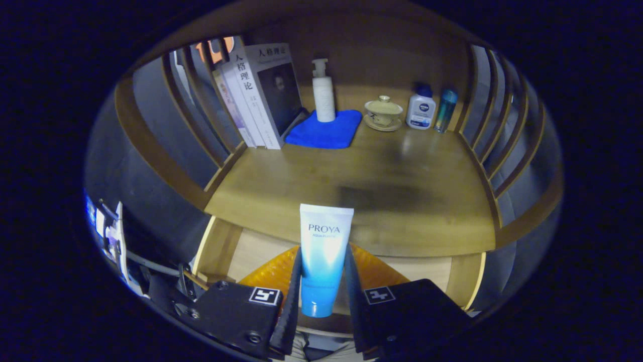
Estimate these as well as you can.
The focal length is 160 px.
<question>Tell me the distance from the viewpoint to the point at (261, 75). Measure in cm.</question>
<answer>19.6 centimeters.</answer>
<question>Is the point at (303, 98) set back farther from the camera than the point at (256, 262)? Return a boolean.</question>
<answer>True</answer>
<question>distance from camera to the point at (286, 259) (cm)?</question>
<answer>11.3 centimeters.</answer>
<question>whats closer to the camera the point at (398, 230) or the point at (303, 189)</question>
<answer>The point at (398, 230).</answer>
<question>If you stretched a string from the point at (261, 75) straight to the point at (303, 189), how long would it be (cm)?</question>
<answer>23.9 centimeters.</answer>
<question>At what distance from the camera does the point at (376, 174) appear (cm)?</question>
<answer>25.2 centimeters.</answer>
